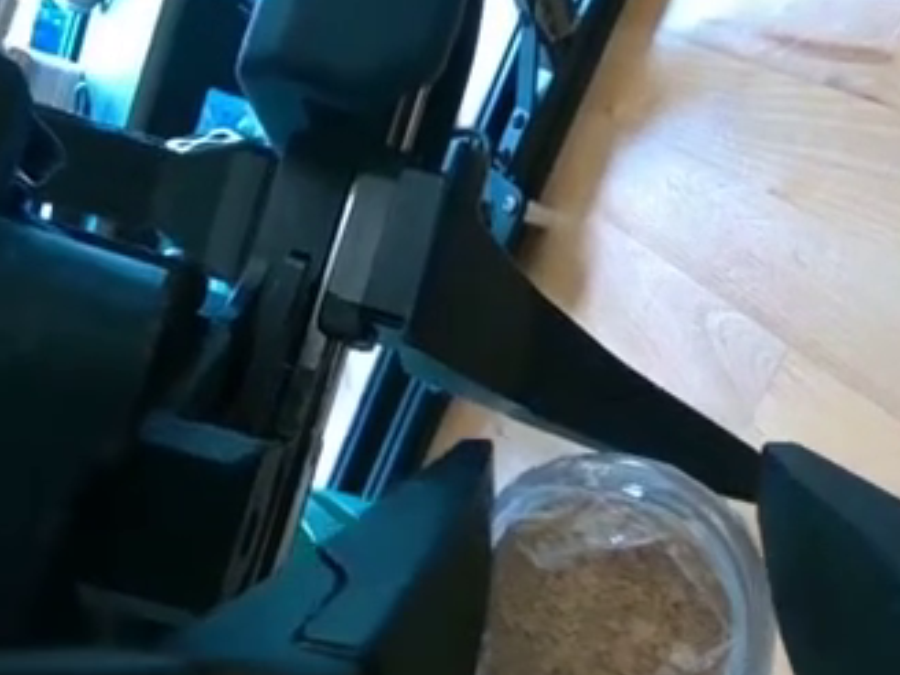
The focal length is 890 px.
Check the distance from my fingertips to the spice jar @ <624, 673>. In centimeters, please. 2.3 centimeters
